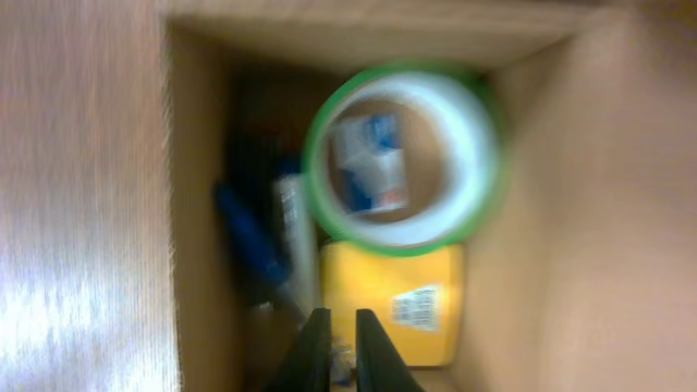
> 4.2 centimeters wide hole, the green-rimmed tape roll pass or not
No.
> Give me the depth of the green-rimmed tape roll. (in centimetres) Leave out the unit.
16.5
